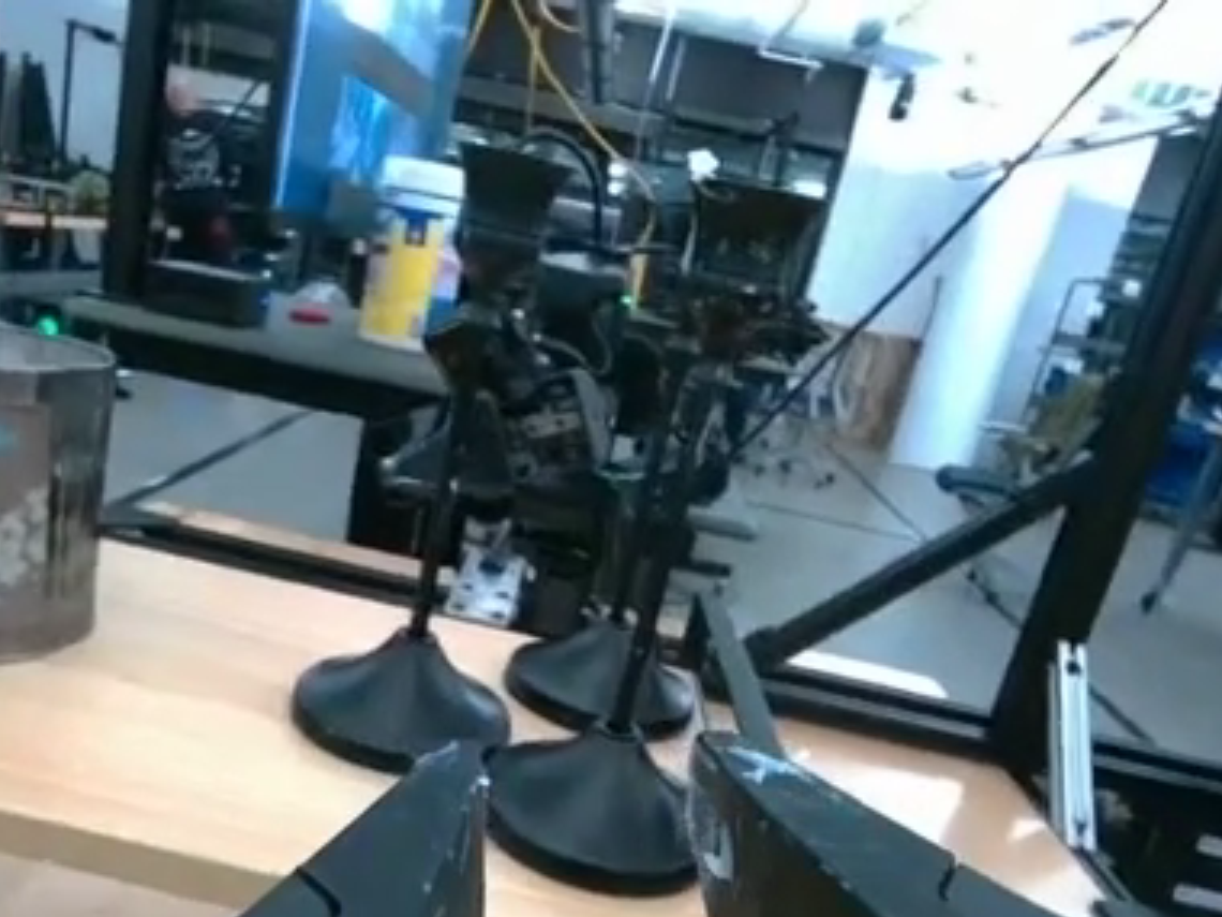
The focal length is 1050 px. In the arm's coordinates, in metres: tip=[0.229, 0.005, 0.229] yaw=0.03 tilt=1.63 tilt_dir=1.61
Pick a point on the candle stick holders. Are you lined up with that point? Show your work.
Candle stick holders: at (406, 696)
Where the gripper would land if lowered vertically: below the picture
Gap right in the picture ≈ -0.019 m
Gap up in the picture ≈ 0.183 m
Picture right, in the arm's axes = (cos(yaw), sin(yaw)) = (cos(0.03), sin(0.03)) = (1.000, 0.030)
Picture up, in the arm's axes = (-sin(yaw), cos(yaw)) = (-0.030, 1.000)
Move = gap right × picture right + gap up × picture up = -0.019 × (1.000, 0.030) + 0.183 × (-0.030, 1.000) = (-0.024, 0.182) m
Goal = tip + move = (0.229, 0.005) + (-0.024, 0.182) = (0.205, 0.187) m
Distance to move = √((-0.024)² + 0.182²) = 0.184 m
Lined up (within 0.02 m)? 0.184 ≥ 0.02, so no
